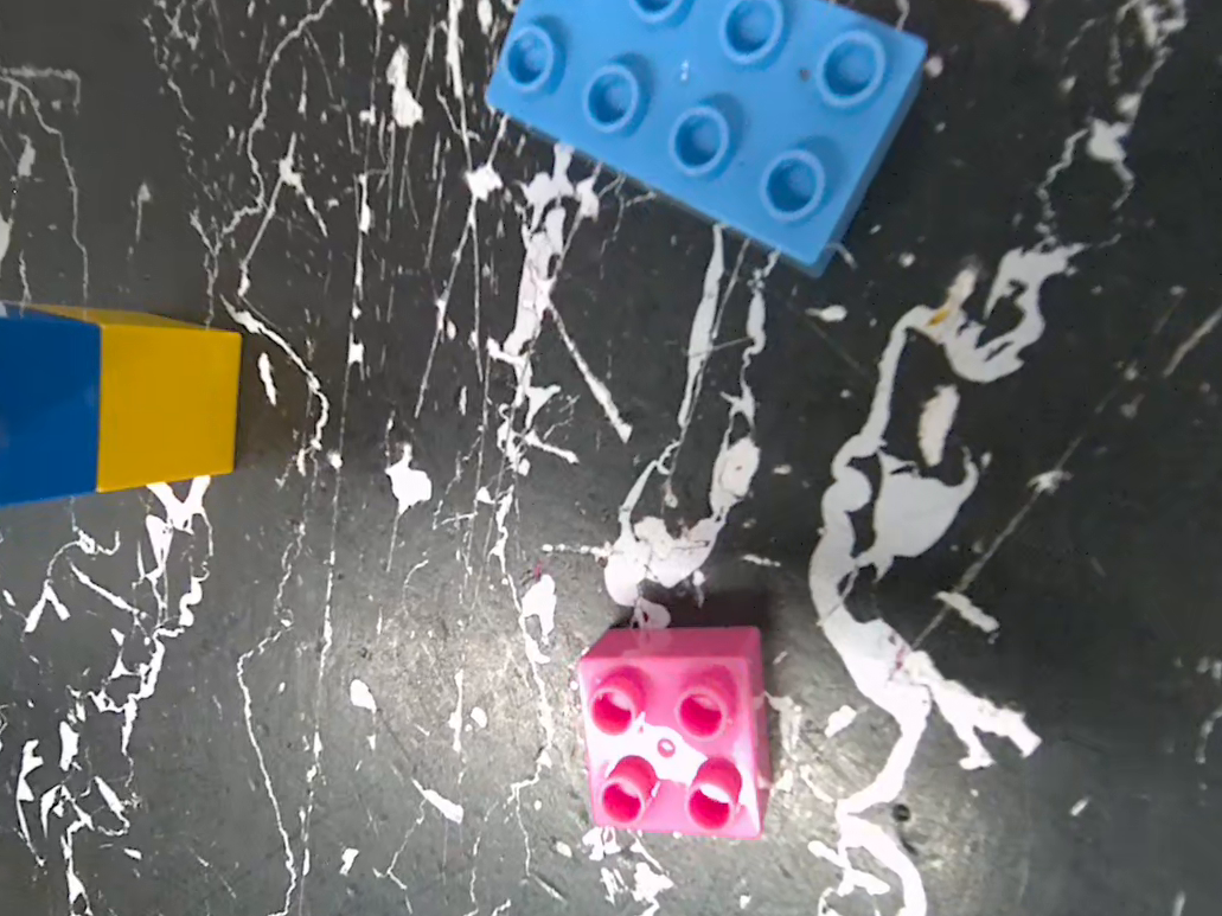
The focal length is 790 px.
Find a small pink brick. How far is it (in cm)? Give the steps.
Pixel: (670, 687)
Endpoints: (583, 735), (763, 732)
Size in pixels = sqrt((763 - 583)**2 + (735 - 732)**2) = 180 px
Physical size ~ 3.2 cm
Distance = focal length * physical size / size in pixels = 790 * 3.2 / 180 = 14.0 cm
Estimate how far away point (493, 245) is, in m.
0.162
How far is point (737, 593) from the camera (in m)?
0.154
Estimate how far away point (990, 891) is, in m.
0.146
